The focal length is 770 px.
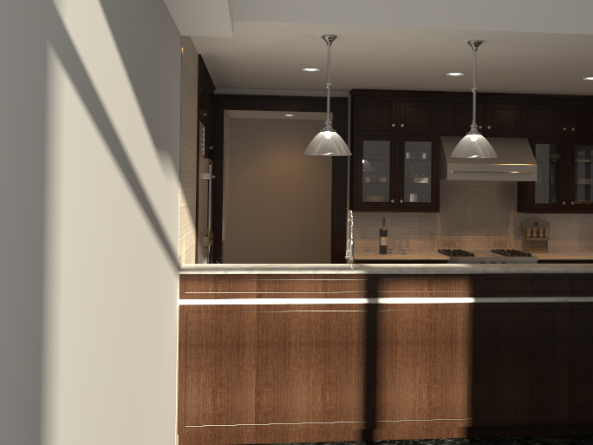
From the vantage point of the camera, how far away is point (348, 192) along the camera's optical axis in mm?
8068

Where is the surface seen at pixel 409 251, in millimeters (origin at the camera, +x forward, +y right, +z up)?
(8132, 1208, -305)

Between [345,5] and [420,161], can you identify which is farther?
[420,161]

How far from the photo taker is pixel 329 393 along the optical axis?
4807 millimetres

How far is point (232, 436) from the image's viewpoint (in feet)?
15.9

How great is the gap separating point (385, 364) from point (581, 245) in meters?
4.31

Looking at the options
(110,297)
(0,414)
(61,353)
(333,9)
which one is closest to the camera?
(0,414)

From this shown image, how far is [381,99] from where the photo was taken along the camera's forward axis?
7.73 metres

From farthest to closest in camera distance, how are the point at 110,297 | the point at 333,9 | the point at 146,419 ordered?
the point at 333,9
the point at 146,419
the point at 110,297

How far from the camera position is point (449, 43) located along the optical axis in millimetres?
5136

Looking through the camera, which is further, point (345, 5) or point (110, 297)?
point (345, 5)

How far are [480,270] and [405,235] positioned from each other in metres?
3.33

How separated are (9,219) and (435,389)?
3.80m

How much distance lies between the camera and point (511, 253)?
7792 mm

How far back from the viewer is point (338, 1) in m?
4.60

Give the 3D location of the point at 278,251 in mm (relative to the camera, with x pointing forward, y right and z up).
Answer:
(11606, -260, -425)

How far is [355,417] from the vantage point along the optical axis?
15.8 feet

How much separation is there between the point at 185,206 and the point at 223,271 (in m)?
0.59

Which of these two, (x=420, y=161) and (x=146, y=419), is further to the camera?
(x=420, y=161)

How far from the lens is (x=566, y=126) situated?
7845 millimetres

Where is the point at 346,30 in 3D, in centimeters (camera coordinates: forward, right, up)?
(479, 32, 122)

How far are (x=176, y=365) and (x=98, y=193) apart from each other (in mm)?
2548

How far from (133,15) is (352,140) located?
5.16 m
